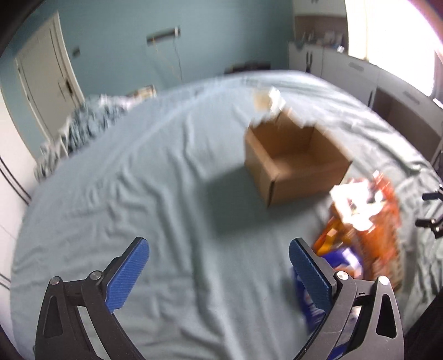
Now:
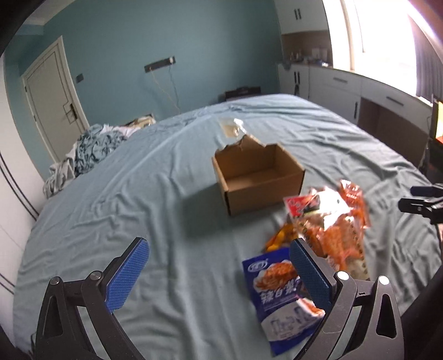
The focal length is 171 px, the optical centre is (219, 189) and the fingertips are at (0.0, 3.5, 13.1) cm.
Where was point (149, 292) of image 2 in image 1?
[171, 308]
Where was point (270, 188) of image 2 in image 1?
[318, 177]
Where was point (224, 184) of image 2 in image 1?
[271, 168]
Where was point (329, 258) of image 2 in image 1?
[379, 260]
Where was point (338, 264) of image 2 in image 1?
[384, 267]
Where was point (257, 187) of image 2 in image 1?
[301, 174]
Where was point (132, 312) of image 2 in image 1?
[152, 333]
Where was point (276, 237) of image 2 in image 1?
[326, 236]
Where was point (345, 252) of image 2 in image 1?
[388, 253]
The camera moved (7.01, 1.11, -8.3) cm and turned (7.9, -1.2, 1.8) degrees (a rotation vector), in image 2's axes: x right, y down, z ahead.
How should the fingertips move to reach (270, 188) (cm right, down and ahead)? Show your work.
Match in image 1: (318, 177)
Lens distortion: too large to triangulate
Estimated depth ≈ 33.2 cm
Right of the camera ≈ 10.2 cm
Down from the camera ≈ -0.2 cm
Offset = (right, down, depth) - fingertips = (10.2, -0.2, 33.2) - (0.0, 3.5, 13.1) = (10.2, -3.7, 20.1) cm
Between the fingers? no
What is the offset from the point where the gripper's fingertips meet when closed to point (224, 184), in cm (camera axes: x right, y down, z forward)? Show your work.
Match in image 1: (271, 168)
Lens distortion: small
With the camera's turn undone = (271, 168) rotated by (-7.9, 1.2, -1.8) degrees = (274, 190)
Disparity in x = 274 - 224 = 50 px
Pixels from centre = 274 - 219 = 55 px
Depth = (focal length × move right - pixels from centre × move ahead) / disparity = (171 × 7.01 - 55 × (-8.3)) / 50 = (1198.71 - (-456.5)) / 50 = 1655.21 / 50 = 33.1 cm
Right of the camera = (x - centre x) × depth / focal length = (224 - 219) × 33.1 / 171 = 1.0 cm
Down from the camera = (y - centre y) × depth / focal length = (184 - 189) × 33.1 / 171 = -1.0 cm
Offset = (right, down, depth) - fingertips = (1.0, -1.0, 33.1) - (0.0, 3.5, 13.1) = (1.0, -4.5, 20.0) cm
Between the fingers? no
